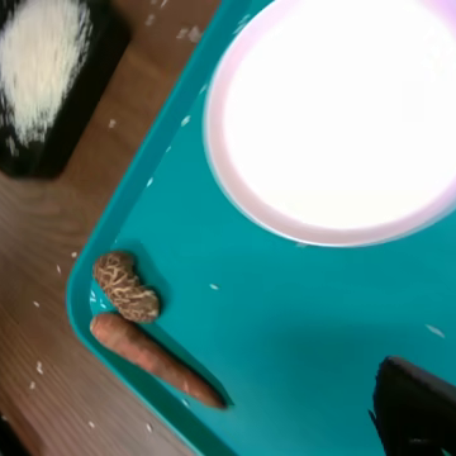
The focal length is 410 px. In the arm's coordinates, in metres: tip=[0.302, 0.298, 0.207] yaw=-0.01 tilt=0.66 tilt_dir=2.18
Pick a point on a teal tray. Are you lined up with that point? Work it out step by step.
Teal tray: pixel (314, 309)
Where the gripper would land if it went straight down: (301, 301)
Offset right in the picture ~ 0.008 m
Offset up in the picture ~ -0.005 m
Picture right, in the arm's axes = (cos(yaw), sin(yaw)) = (cos(-0.01), sin(-0.01)) = (1.000, -0.010)
Picture up, in the arm's axes = (-sin(yaw), cos(yaw)) = (0.010, 1.000)
Move = offset right * picture right + offset up * picture up = 0.008 * (1.000, -0.010) + (-0.005) * (0.010, 1.000) = (0.008, -0.005) m
New position = tip + move = (0.302, 0.298) + (0.008, -0.005) = (0.310, 0.293) m
Distance to move = sqrt(0.008**2 + (-0.005)**2) = 0.009 m
Lined up (within 0.02 m)? 0.009 < 0.02, so yes
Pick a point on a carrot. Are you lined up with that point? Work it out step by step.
Carrot: pixel (120, 336)
Where the gripper would land if it went straight down: (301, 301)
Offset right in the picture ~ -0.138 m
Offset up in the picture ~ -0.031 m
Picture right, in the arm's axes = (cos(yaw), sin(yaw)) = (cos(-0.01), sin(-0.01)) = (1.000, -0.010)
Picture up, in the arm's axes = (-sin(yaw), cos(yaw)) = (0.010, 1.000)
Move = offset right * picture right + offset up * picture up = -0.138 * (1.000, -0.010) + (-0.031) * (0.010, 1.000) = (-0.138, -0.030) m
New position = tip + move = (0.302, 0.298) + (-0.138, -0.030) = (0.164, 0.268) m
Distance to move = sqrt((-0.138)**2 + (-0.030)**2) = 0.141 m
Lined up (within 0.02 m)? 0.141 >= 0.02, so no
